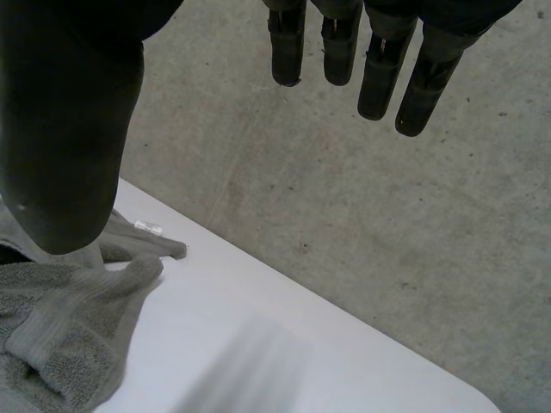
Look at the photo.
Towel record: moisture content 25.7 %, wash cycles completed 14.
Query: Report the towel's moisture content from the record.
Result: The towel's moisture content is 25.7 %.
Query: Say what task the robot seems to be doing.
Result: The robot seems to be reaching to handle or fold a towel.
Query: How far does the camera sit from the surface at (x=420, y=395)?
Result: 0.52 m
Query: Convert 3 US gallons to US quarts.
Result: 3 US gallons is 12 US quarts.
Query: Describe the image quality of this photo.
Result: Grainy and slightly soft.
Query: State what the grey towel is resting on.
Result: The grey towel is on a smooth white surface that looks like a tabletop.
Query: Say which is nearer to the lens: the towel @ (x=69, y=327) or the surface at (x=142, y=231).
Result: the towel @ (x=69, y=327)
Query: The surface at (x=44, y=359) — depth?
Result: 0.28 m
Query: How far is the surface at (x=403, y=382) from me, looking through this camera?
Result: 0.53 m
